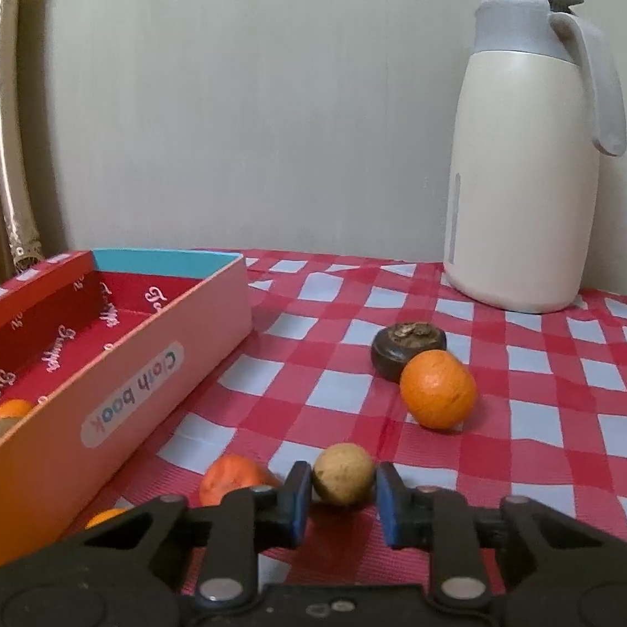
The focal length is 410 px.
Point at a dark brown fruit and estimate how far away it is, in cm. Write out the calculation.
Position in the image: (409, 342)
Opposite edges: (373, 366), (434, 326)
Apparent span = sqrt((434 - 373)**2 + (366 - 326)**2) = 73 px
Real span ~ 4.2 cm
Depth = focal length * real span / apparent span = 410 * 4.2 / 73 = 23.6 cm
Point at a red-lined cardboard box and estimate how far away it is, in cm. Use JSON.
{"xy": [79, 396], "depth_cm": 14.6}
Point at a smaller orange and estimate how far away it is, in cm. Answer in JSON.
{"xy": [229, 477], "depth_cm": 15.0}
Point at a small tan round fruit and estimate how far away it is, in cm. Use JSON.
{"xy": [343, 472], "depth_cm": 13.5}
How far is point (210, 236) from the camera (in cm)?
50.8
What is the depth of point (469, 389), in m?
0.187
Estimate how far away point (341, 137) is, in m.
0.399
